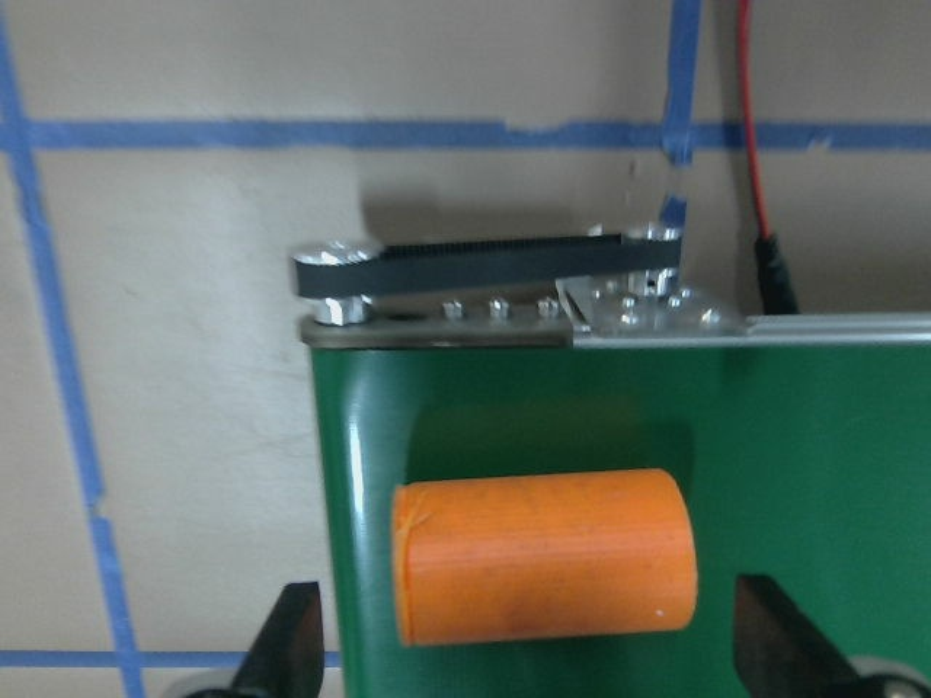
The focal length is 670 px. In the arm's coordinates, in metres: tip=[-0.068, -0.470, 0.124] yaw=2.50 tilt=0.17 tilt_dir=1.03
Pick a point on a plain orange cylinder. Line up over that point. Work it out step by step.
Plain orange cylinder: pixel (547, 551)
Where the gripper would land: (513, 531)
Offset right in the picture ≈ 0.009 m
Offset up in the picture ≈ -0.005 m
Picture right, in the arm's axes = (cos(yaw), sin(yaw)) = (cos(2.50), sin(2.50)) = (-0.801, 0.598)
Picture up, in the arm's axes = (-sin(yaw), cos(yaw)) = (-0.598, -0.801)
Move = offset right * picture right + offset up * picture up = 0.009 * (-0.801, 0.598) + (-0.005) * (-0.598, -0.801) = (-0.004, 0.009) m
Target = tip + move = (-0.068, -0.470) + (-0.004, 0.009) = (-0.072, -0.461) m
Length of the move = sqrt((-0.004)^2 + 0.009^2) = 0.010 m
Lined up already (within 0.02 m)? 0.010 < 0.02, so yes
